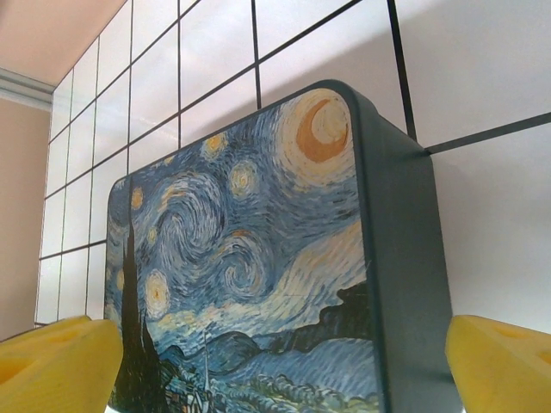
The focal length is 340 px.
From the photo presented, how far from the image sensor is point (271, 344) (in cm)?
11.1

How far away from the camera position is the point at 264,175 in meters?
0.12

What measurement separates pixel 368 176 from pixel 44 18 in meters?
0.60

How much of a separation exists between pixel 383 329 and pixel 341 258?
2.2 cm

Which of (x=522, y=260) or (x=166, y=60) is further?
(x=166, y=60)

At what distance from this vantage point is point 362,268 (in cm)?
9.3

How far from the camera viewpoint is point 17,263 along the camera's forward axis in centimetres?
57.4

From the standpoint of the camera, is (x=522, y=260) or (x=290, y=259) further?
(x=522, y=260)

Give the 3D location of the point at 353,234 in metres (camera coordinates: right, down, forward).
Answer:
(0.022, 0.007, 0.095)

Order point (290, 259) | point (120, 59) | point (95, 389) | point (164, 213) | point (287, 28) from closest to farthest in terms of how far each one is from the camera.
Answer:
point (95, 389)
point (290, 259)
point (164, 213)
point (287, 28)
point (120, 59)

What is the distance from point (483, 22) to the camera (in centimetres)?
14.9

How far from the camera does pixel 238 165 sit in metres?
0.13

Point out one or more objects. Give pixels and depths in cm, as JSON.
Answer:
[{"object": "box", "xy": [258, 257], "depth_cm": 11.9}]

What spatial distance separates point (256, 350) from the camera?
0.12m

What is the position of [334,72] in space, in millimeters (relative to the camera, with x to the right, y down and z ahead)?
(35, -81, 200)

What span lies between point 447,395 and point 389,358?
50 millimetres

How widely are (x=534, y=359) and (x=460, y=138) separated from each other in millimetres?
109

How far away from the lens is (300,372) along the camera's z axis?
0.10 m
